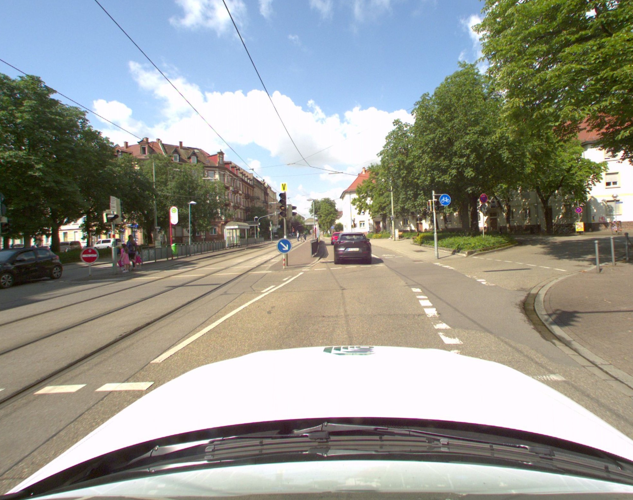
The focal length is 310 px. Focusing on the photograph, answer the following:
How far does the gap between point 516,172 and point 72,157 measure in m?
31.7

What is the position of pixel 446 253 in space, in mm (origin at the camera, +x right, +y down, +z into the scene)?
(7678, 205, 17579)

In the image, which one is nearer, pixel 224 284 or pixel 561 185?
pixel 224 284

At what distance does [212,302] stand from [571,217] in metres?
44.1

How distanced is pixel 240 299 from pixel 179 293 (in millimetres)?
2448

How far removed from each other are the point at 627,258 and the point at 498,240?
905 centimetres

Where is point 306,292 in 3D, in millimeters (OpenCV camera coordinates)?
(-200, 1039, 7911)

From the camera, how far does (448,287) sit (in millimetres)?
7743

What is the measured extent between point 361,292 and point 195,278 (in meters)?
7.01

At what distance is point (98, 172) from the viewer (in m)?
28.3

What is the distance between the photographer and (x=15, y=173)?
879 inches

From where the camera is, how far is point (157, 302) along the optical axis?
7827mm

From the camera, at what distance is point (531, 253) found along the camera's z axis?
14.5m

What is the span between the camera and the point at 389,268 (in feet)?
40.1

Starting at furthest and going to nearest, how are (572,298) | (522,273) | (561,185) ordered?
1. (561,185)
2. (522,273)
3. (572,298)

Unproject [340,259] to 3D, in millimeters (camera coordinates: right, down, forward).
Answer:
(1157, 431, 14491)

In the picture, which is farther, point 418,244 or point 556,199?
point 556,199

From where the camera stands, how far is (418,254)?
1851cm

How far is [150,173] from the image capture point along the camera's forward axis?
40.9 m

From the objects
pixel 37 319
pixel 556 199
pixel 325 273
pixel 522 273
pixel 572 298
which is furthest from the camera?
pixel 556 199

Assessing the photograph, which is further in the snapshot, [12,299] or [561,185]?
[561,185]

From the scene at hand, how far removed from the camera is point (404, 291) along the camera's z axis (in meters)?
7.50

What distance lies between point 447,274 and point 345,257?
497cm
